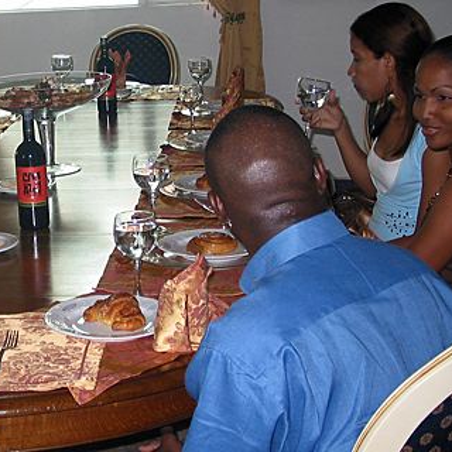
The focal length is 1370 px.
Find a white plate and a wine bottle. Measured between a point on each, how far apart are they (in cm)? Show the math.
White plate: pixel (96, 329), depth ≈ 266.8 cm
Wine bottle: pixel (31, 178), depth ≈ 334.4 cm
Offset in the image plane ≈ 34.9 cm
Depth offset = 334.4 − 266.8 = 67.6 cm
Straight-line distance = √(offset in the image plane² + depth offset²) = √(34.9² + 67.6²) = 76.1 cm
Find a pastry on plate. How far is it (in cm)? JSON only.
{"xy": [116, 312], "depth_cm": 268.0}
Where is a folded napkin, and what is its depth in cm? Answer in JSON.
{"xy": [185, 310], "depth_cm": 257.2}
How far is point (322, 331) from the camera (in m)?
2.10
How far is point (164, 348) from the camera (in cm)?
258.6
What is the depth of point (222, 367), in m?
2.10
